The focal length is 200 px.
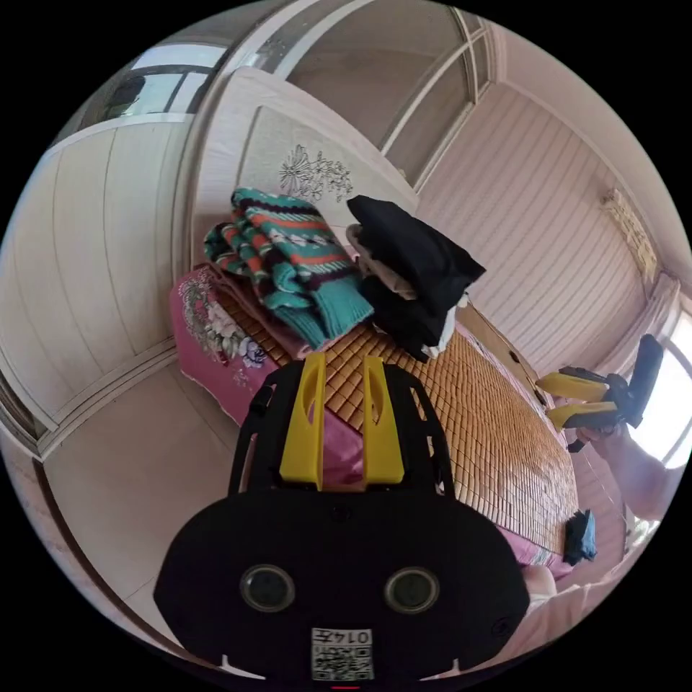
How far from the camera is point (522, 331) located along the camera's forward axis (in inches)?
101.85

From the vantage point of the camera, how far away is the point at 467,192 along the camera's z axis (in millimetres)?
2010

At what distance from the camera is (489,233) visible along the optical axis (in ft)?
7.130

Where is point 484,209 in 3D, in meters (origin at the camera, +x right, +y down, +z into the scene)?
(1.875, -2.001, 2.023)

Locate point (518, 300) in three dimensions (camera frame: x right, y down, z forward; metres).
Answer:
(2.603, -0.815, 2.414)

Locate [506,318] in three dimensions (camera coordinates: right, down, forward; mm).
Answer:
(2522, -551, 2662)

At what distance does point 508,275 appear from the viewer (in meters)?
2.334

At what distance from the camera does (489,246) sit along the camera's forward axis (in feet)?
7.513

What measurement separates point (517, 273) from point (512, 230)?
63.8cm

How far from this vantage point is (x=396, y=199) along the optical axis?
1581mm

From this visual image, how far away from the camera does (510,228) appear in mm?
1942

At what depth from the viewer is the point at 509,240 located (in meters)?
2.042

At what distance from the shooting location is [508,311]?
2588 millimetres
